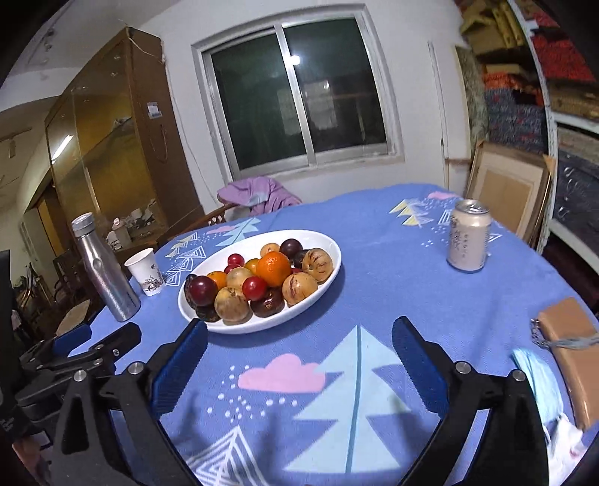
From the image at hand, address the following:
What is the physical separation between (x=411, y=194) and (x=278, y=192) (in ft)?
2.391

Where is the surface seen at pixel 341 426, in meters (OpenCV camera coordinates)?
(0.033, 0.142, 0.150)

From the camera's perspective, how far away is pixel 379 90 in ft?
3.703

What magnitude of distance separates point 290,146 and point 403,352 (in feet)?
5.061

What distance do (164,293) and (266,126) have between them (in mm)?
1346

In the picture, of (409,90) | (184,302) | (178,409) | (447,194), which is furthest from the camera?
(409,90)

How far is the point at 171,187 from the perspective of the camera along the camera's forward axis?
1.172m

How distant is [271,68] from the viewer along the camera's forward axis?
113.5 cm

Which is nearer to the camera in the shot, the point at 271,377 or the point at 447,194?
the point at 271,377

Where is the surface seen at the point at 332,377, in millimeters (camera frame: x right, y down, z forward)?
(30, 117, 197)

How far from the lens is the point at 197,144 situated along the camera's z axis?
4.226 ft

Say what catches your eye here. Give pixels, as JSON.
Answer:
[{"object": "brown pouch", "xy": [573, 348]}]

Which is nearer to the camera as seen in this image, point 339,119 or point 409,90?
point 409,90

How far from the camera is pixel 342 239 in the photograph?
42.7 cm

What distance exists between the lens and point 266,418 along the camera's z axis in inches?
6.65

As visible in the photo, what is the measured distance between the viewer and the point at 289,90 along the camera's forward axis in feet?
3.968

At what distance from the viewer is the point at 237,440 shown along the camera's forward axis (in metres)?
0.150

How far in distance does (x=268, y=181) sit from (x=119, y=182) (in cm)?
107.0
